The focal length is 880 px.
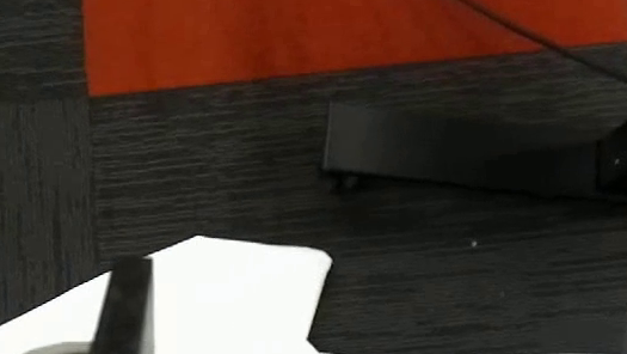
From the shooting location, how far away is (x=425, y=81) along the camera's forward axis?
107.7cm

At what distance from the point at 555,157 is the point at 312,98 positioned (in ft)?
0.948

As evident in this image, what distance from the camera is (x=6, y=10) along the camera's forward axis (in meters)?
1.068

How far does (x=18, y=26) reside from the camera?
1.064 metres

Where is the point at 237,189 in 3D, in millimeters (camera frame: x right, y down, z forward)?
(-92, 15, 1035)

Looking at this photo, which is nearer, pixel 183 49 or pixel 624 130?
pixel 624 130

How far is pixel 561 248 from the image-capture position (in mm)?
1043

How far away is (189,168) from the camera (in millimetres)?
1037

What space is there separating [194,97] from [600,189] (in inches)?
18.84

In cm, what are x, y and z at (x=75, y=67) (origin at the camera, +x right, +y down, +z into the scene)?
(-29.3, -13.5, 105.6)

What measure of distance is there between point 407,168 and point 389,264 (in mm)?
114

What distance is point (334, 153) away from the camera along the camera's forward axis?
3.313 ft

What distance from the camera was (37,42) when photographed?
3.482ft

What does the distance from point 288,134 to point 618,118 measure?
390mm

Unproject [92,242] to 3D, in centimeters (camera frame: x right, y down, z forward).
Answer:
(-26.0, 7.6, 100.8)

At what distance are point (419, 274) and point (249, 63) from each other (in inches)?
12.77

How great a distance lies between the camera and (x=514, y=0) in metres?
1.108

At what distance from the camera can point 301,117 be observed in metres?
1.059

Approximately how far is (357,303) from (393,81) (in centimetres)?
27.1
